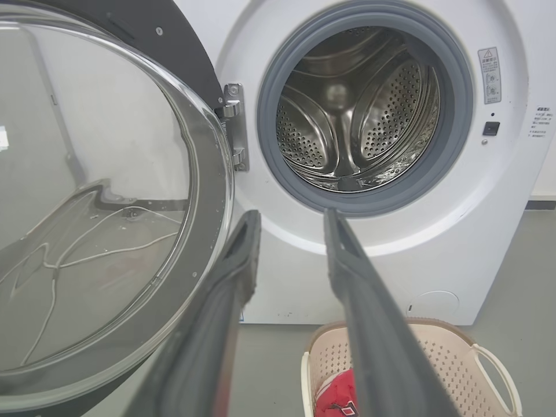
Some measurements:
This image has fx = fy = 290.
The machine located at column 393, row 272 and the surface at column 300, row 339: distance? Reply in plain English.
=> The straight-line distance between the machine located at column 393, row 272 and the surface at column 300, row 339 is 26.4 centimetres.
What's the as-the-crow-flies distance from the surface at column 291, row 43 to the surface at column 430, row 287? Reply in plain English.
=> The distance of the surface at column 291, row 43 from the surface at column 430, row 287 is about 52.7 centimetres.
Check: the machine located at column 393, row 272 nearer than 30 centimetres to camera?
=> no
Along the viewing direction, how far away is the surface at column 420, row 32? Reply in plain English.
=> The depth of the surface at column 420, row 32 is 36.8 centimetres.
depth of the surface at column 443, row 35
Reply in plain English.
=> The picture puts the surface at column 443, row 35 at a depth of 36.6 centimetres.
